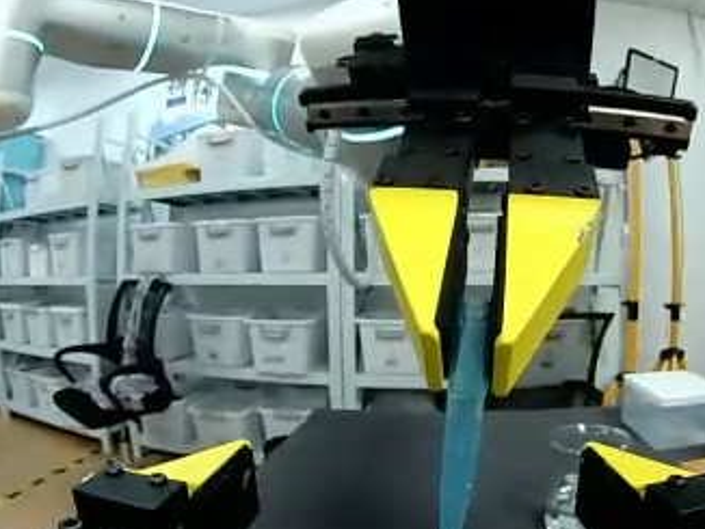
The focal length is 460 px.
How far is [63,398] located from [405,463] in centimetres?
177.7

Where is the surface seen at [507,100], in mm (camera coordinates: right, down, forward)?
(50, -56, 139)

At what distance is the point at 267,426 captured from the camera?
6.505 ft

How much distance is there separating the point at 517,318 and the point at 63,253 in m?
2.82

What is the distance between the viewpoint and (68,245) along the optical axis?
7.457 feet

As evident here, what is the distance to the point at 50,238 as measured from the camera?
233.0 centimetres

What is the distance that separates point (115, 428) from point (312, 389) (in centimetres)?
119.6

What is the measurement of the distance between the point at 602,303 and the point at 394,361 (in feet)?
3.26

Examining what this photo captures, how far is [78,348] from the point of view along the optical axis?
5.909 feet

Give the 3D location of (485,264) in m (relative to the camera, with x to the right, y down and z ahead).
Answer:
(0.524, -0.003, 1.752)

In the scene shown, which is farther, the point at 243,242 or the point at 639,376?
the point at 243,242

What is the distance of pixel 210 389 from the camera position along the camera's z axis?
91.06 inches

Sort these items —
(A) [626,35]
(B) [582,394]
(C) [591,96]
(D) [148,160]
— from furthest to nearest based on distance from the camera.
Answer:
(D) [148,160] → (A) [626,35] → (B) [582,394] → (C) [591,96]

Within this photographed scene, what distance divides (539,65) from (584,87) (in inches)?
0.74

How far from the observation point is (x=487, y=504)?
0.35 meters

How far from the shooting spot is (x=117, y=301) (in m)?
1.97

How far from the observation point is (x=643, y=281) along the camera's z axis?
6.611 feet

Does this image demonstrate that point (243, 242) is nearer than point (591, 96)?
No

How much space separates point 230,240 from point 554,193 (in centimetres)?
198.7

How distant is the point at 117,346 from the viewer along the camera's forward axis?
75.77 inches

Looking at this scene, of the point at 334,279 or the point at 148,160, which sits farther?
the point at 148,160

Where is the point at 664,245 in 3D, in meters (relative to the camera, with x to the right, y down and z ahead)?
(1.629, -0.126, 1.994)

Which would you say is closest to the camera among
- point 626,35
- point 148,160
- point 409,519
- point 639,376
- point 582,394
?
point 409,519
